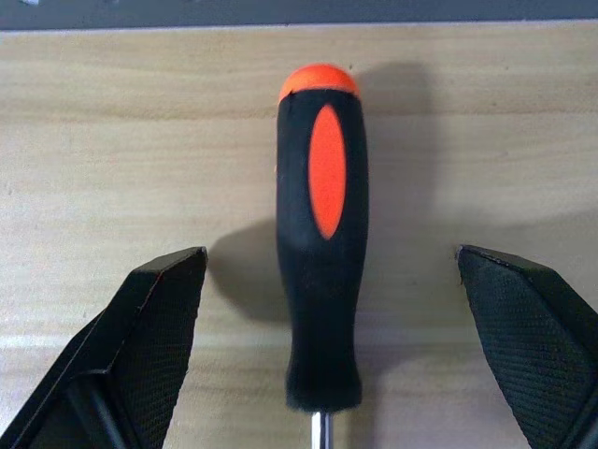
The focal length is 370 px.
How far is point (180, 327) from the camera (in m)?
0.081
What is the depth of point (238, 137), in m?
0.114
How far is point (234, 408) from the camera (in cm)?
10.0
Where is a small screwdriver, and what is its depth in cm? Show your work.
Position in the image: (322, 154)
Edge pixels: (278, 256), (363, 256)
Span in pixels = 363 - 278 = 85 px
Physical span ≈ 2.1 cm
Depth = focal length × physical span / span in pixels = 370 × 2.1 / 85 = 9.1 cm
